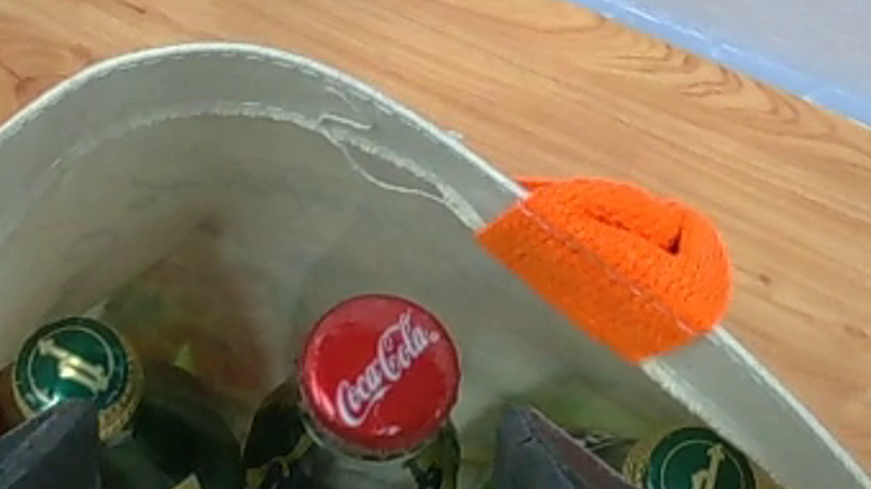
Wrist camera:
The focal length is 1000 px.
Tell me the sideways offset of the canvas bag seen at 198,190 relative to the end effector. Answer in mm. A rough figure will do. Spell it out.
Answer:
Thirty millimetres to the left
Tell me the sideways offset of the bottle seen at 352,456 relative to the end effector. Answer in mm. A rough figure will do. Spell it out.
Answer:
Nine millimetres to the right
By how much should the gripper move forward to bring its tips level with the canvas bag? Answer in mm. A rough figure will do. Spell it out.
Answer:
One hundred nine millimetres
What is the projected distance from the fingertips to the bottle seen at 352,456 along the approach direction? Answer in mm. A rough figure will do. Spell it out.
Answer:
Ten millimetres
